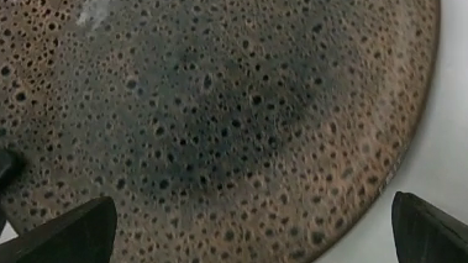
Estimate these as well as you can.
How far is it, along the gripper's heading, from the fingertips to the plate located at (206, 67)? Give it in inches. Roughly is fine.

Around 4 in.

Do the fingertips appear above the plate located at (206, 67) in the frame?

No.

